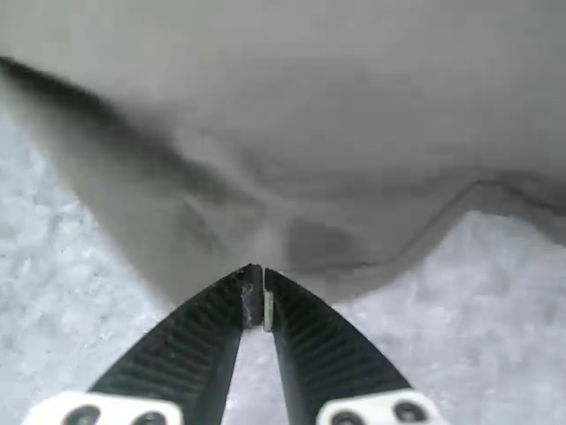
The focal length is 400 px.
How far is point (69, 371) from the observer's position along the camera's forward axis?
0.193 m

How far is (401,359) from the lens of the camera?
180mm

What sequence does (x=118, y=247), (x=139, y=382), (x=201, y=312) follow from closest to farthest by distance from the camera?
(x=139, y=382) < (x=201, y=312) < (x=118, y=247)

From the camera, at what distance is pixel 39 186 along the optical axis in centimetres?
14.6

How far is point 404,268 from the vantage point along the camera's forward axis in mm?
158

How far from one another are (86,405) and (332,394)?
0.046 metres

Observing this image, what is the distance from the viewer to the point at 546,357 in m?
0.173

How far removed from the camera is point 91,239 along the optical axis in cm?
15.6

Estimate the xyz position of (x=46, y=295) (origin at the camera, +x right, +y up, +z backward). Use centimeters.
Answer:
(-10.0, -3.7, -17.2)

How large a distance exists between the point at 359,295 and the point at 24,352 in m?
0.158

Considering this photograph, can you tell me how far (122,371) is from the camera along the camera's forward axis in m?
0.085

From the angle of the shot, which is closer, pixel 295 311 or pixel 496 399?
pixel 295 311

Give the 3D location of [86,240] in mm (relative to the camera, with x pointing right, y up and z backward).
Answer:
(-76, -12, -157)

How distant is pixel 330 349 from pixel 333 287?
0.067m

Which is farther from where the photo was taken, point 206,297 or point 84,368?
point 84,368

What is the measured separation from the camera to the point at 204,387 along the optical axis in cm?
8.3
